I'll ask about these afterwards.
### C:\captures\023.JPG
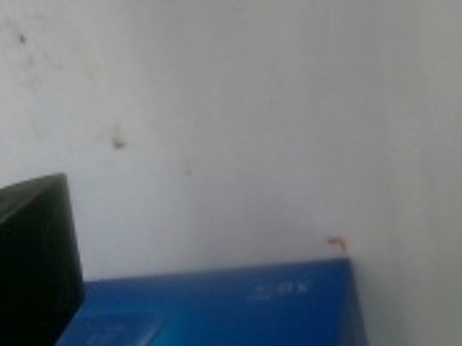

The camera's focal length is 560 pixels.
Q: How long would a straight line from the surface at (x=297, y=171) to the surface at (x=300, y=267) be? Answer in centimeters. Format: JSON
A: {"estimate_cm": 5.5}
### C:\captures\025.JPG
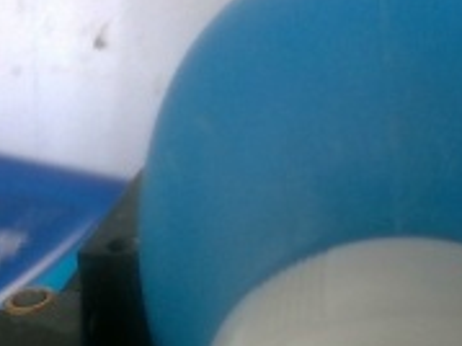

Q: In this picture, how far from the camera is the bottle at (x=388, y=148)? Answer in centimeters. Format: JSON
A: {"estimate_cm": 7.5}
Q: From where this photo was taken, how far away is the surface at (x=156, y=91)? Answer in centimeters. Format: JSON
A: {"estimate_cm": 34.1}
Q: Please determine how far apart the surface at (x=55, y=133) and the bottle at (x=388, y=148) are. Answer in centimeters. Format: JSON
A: {"estimate_cm": 31.8}
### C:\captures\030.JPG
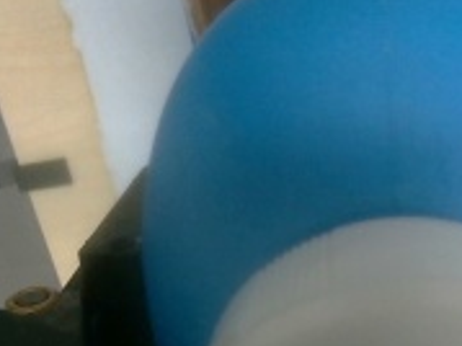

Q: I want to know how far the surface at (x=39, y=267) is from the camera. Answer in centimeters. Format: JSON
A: {"estimate_cm": 125.4}
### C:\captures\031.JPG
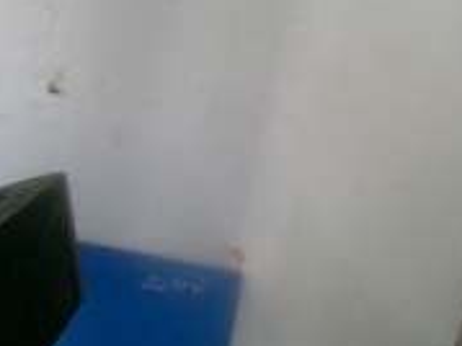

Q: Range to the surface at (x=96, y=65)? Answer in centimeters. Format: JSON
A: {"estimate_cm": 30.2}
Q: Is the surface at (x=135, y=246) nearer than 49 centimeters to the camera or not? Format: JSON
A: {"estimate": true}
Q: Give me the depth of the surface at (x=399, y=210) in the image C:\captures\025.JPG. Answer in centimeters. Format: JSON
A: {"estimate_cm": 7.3}
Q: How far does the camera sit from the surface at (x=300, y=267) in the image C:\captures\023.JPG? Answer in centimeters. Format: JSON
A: {"estimate_cm": 31.2}
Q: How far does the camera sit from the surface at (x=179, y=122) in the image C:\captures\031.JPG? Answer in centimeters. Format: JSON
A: {"estimate_cm": 30.6}
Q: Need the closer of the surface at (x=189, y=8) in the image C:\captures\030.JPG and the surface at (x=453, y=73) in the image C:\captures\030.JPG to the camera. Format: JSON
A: {"estimate": "surface at (x=453, y=73) in the image C:\\captures\\030.JPG"}
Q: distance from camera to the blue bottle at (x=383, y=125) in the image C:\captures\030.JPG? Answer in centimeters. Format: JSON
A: {"estimate_cm": 7.5}
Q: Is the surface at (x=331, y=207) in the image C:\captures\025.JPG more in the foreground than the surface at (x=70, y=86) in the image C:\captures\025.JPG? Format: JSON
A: {"estimate": true}
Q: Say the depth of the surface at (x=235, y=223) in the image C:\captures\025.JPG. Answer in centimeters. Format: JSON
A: {"estimate_cm": 8.1}
